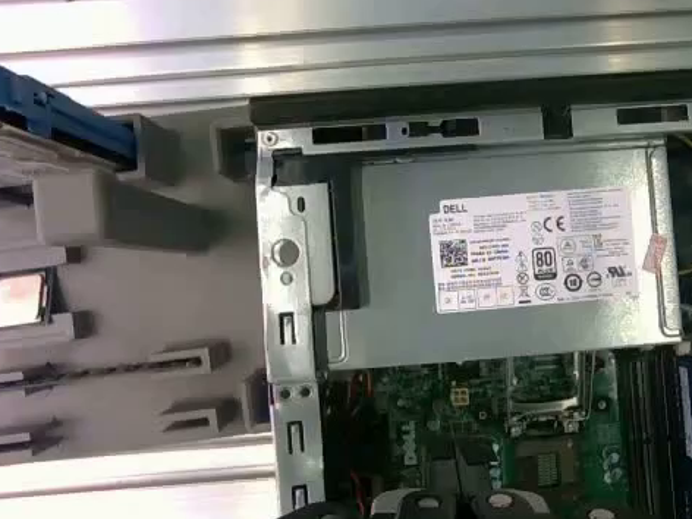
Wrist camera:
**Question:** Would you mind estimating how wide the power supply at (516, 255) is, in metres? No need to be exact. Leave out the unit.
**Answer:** 0.08

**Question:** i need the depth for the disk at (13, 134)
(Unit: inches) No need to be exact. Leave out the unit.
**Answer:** 10

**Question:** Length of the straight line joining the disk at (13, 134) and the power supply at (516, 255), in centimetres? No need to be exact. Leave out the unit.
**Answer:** 22

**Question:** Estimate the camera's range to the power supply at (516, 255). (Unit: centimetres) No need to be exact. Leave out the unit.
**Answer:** 22

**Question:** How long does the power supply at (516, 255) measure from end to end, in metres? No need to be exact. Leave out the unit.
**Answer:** 0.12

